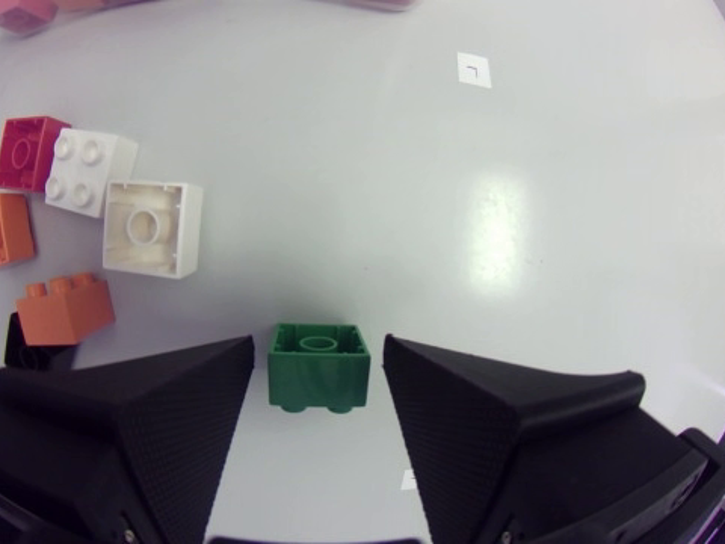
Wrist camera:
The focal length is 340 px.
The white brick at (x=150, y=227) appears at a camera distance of 3.9 in.
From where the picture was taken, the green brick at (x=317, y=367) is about 4.4 in away.
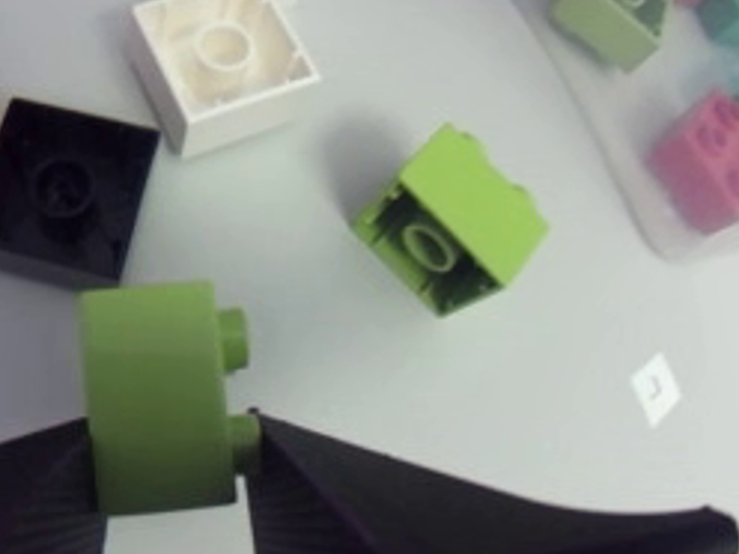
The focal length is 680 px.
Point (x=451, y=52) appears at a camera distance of 7.3 in.
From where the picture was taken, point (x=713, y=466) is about 7.2 in away.
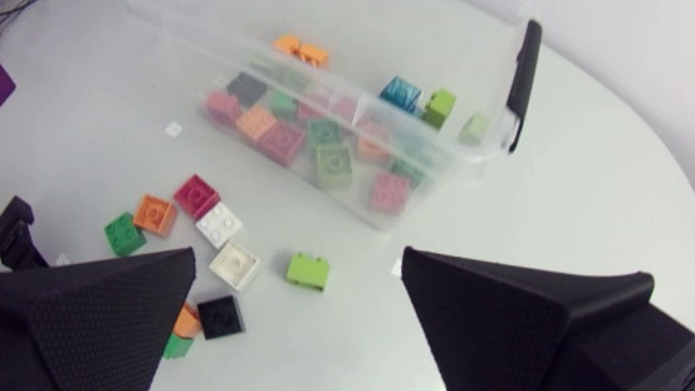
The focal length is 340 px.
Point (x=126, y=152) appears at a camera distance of 12.6 in.
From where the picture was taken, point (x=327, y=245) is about 11.9 in away.
